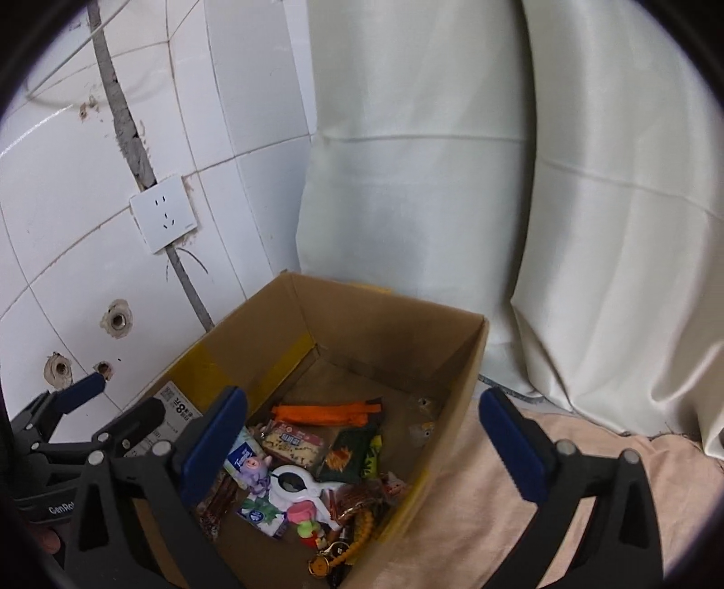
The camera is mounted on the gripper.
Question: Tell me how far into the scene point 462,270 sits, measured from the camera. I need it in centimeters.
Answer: 25.6 cm

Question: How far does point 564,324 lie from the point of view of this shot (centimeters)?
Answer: 22.5 cm

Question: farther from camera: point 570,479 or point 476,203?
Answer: point 476,203

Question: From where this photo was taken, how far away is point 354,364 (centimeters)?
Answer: 37.6 cm

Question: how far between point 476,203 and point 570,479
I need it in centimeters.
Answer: 20.6 cm

